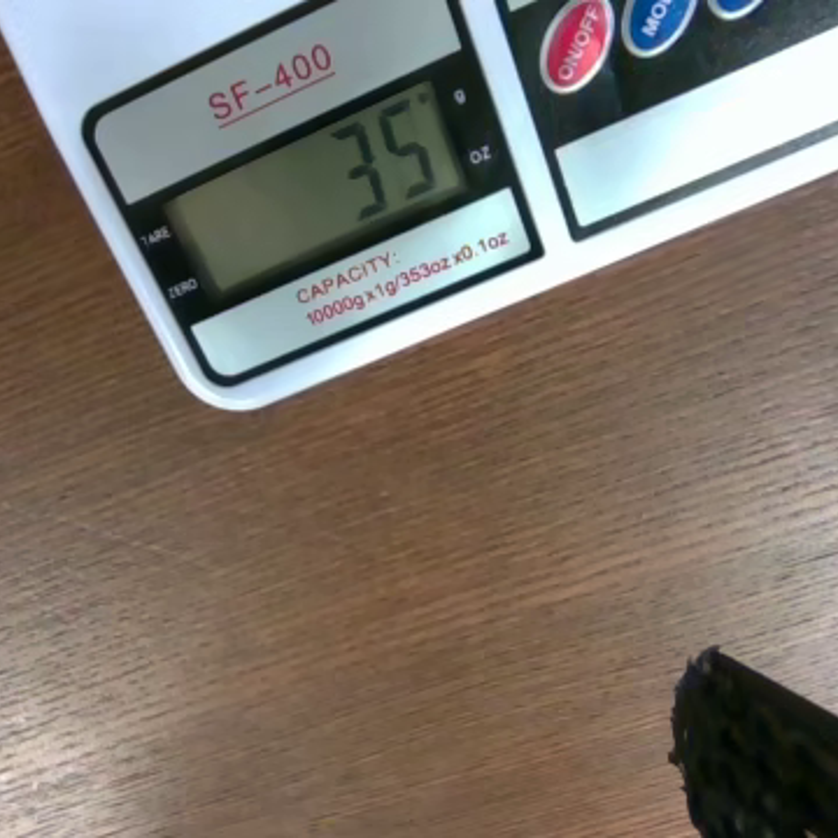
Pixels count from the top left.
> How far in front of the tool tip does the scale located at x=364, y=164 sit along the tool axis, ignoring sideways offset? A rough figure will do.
3 in
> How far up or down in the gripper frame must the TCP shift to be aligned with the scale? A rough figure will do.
up by 2 in
